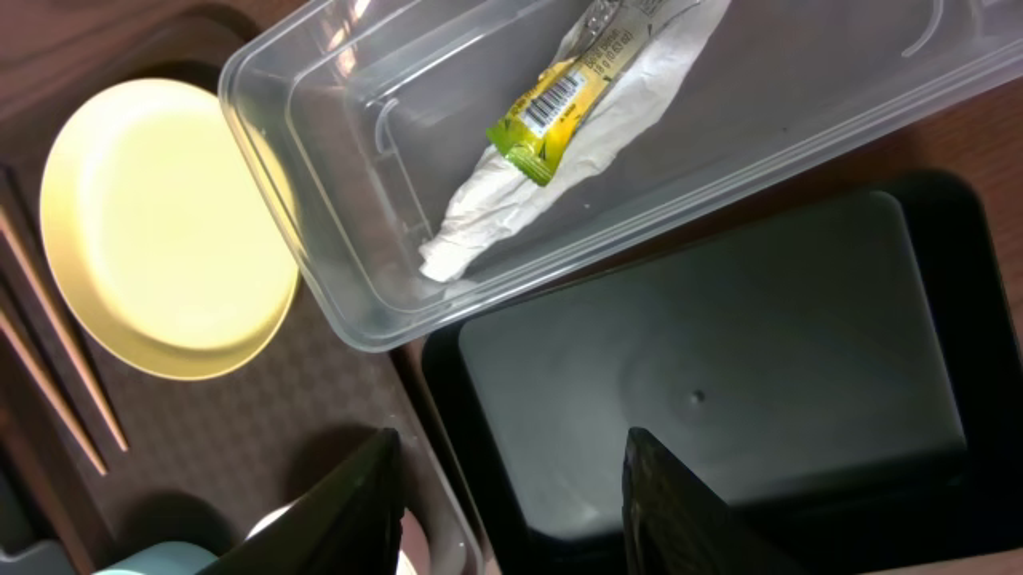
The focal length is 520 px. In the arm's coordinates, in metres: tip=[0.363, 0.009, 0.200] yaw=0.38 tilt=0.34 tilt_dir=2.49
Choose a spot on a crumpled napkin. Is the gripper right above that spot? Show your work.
Crumpled napkin: at (481, 210)
Spot straight below the gripper: (573, 296)
Error right in the picture ≈ -0.047 m
Error up in the picture ≈ 0.049 m
Picture right, in the arm's axes = (cos(yaw), sin(yaw)) = (cos(0.38), sin(0.38)) = (0.929, 0.371)
Picture up, in the arm's axes = (-sin(yaw), cos(yaw)) = (-0.371, 0.929)
Move = error right × picture right + error up × picture up = -0.047 × (0.929, 0.371) + 0.049 × (-0.371, 0.929) = (-0.062, 0.028) m
New position = tip + move = (0.363, 0.009) + (-0.062, 0.028) = (0.301, 0.037) m
Length of the move = √((-0.062)² + 0.028²) = 0.068 m
Lined up (within 0.02 m)? 0.068 ≥ 0.02, so no
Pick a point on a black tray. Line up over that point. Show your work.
Black tray: at (720, 368)
Spot straight below the gripper: (573, 296)
Error right in the picture ≈ 0.083 m
Error up in the picture ≈ -0.038 m
Picture right, in the arm's axes = (cos(yaw), sin(yaw)) = (cos(0.38), sin(0.38)) = (0.929, 0.371)
Picture up, in the arm's axes = (-sin(yaw), cos(yaw)) = (-0.371, 0.929)
Move = error right × picture right + error up × picture up = 0.083 × (0.929, 0.371) + (-0.038) × (-0.371, 0.929) = (0.091, -0.005) m
New position = tip + move = (0.363, 0.009) + (0.091, -0.005) = (0.454, 0.004) m
Length of the move = √(0.091² + (-0.005)²) = 0.091 m
Lined up to begin with (within 0.02 m)? 0.091 ≥ 0.02, so no
